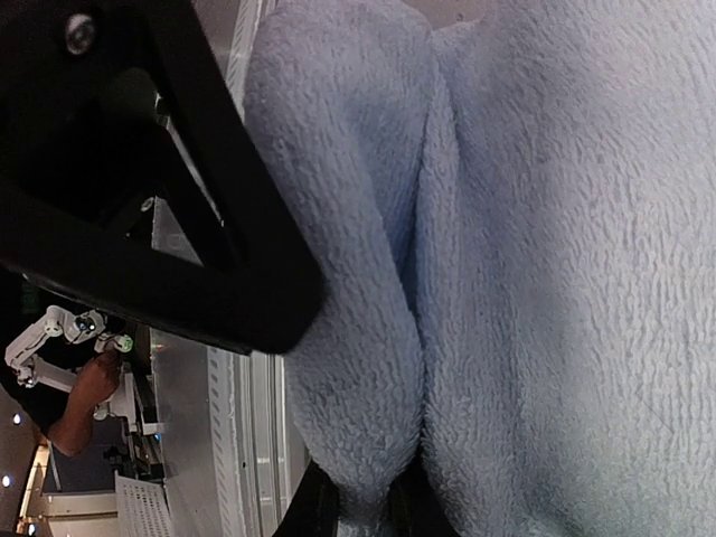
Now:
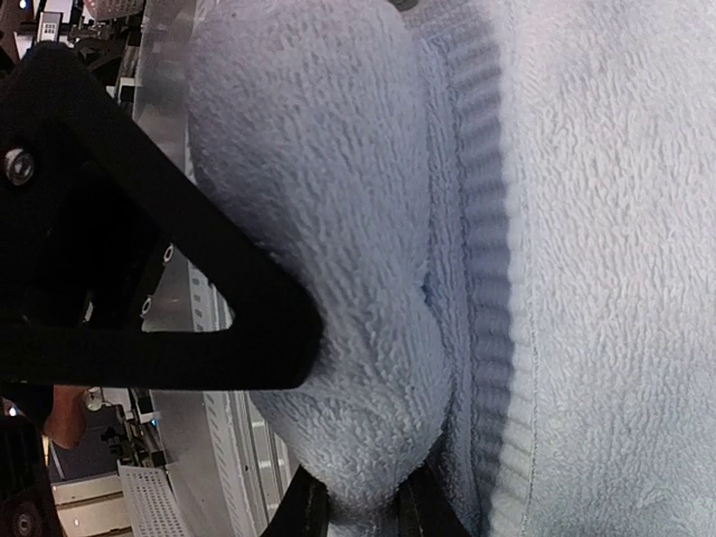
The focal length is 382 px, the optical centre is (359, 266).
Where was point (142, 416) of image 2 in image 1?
[146, 427]
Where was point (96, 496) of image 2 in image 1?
[92, 512]
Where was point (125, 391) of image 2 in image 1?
[132, 402]
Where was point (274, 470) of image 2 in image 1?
[273, 463]
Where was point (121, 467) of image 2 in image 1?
[118, 477]
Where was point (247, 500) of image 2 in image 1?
[241, 502]
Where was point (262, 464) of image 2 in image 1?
[261, 459]
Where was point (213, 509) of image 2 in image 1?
[205, 519]
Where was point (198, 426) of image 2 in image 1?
[200, 427]
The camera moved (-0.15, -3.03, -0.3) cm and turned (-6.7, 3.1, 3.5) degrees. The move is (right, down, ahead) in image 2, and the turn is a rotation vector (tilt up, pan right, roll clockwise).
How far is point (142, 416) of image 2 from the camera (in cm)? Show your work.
Match in image 1: (146, 427)
Lens distortion: too large to triangulate
Estimated depth ~ 62.9 cm
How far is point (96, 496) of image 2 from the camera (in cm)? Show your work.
Match in image 1: (92, 512)
Lens distortion: too large to triangulate
Estimated depth ~ 316.0 cm
